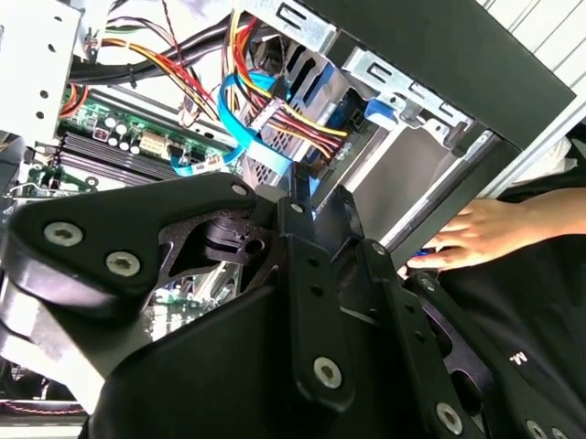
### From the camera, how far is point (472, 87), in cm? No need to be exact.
17

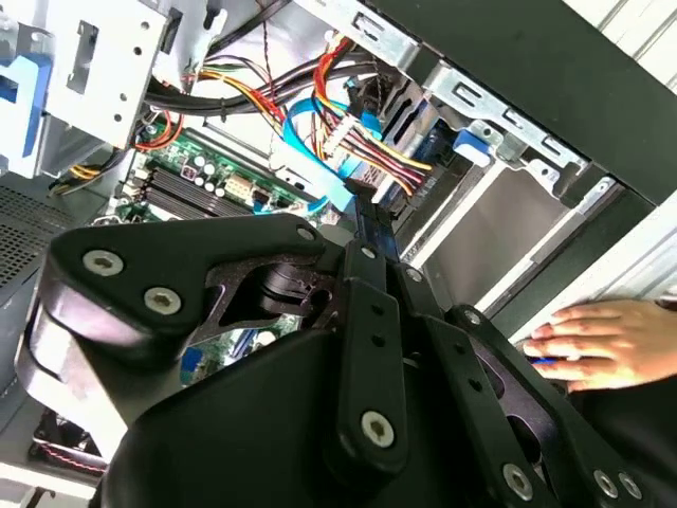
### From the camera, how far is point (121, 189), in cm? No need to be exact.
37

